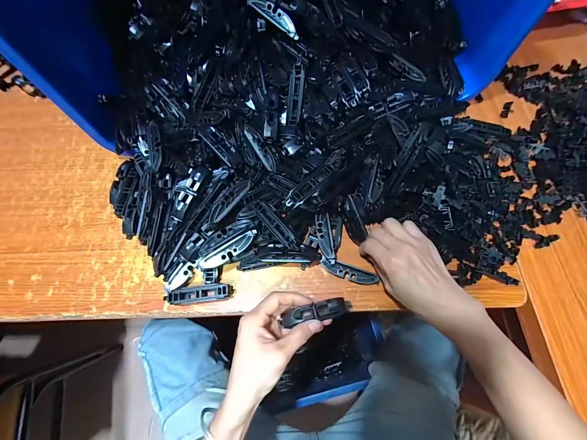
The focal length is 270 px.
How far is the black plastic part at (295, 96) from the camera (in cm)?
35.0
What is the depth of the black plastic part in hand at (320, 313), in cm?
29.6
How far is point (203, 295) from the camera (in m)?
0.327
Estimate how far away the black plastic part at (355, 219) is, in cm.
35.8
